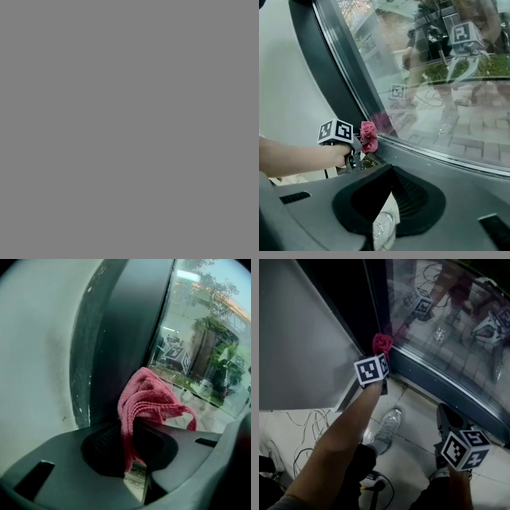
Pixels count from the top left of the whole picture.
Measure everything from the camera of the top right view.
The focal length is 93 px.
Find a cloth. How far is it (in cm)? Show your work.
Location: (368, 136)
Edge pixels: (369, 121), (369, 152)
Apparent span = 152 - 121 = 31 px
Actual span ≈ 12.9 cm
Distance = focal length * actual span / apparent span = 93 * 12.9 / 31 = 38.7 cm
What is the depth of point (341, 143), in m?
0.235
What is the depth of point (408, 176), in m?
0.079
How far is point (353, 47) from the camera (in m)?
0.310
